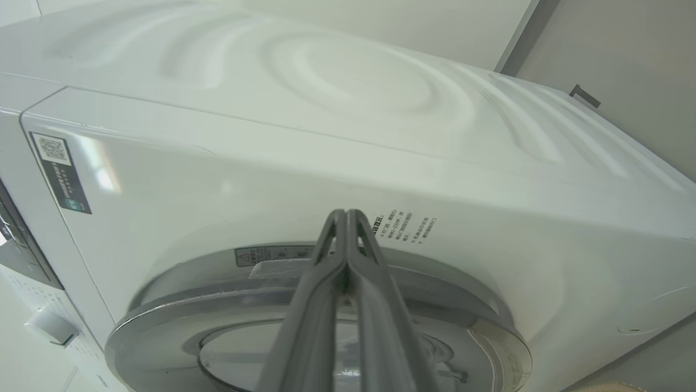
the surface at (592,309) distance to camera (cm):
25.6
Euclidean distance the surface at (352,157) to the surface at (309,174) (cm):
3.1
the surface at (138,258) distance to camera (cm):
20.4
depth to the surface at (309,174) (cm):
16.9
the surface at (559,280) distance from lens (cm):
23.2
